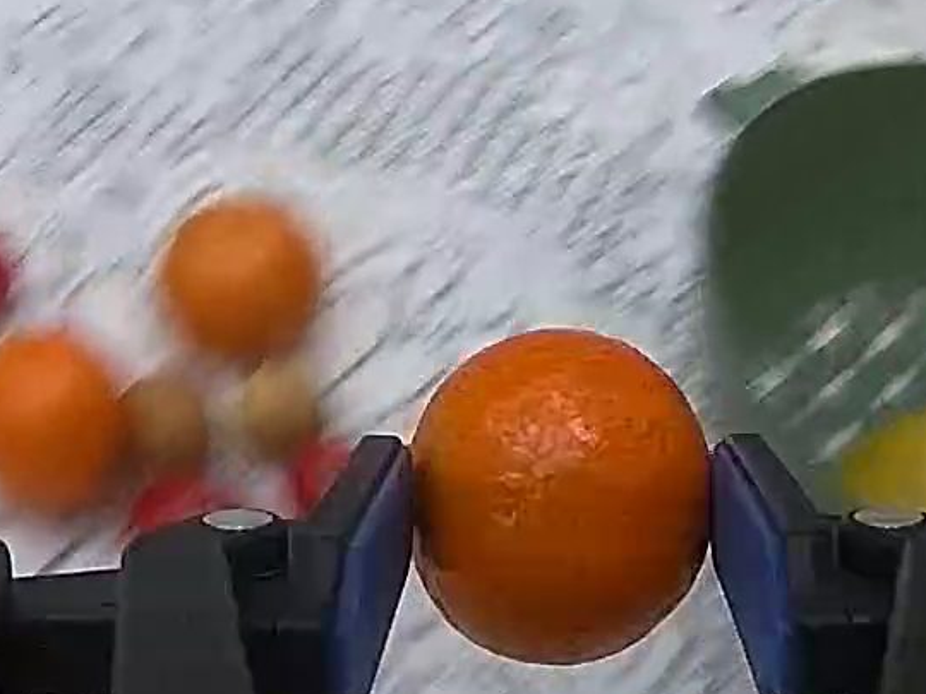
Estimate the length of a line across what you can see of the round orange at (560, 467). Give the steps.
Actual size ≈ 4.1 cm
Opposite edges: (552, 328), (573, 663)
Apparent size = √((573 - 552)² + (663 - 328)²) = 336 px
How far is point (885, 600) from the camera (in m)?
0.10
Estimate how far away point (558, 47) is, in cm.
49.9
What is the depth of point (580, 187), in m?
0.43
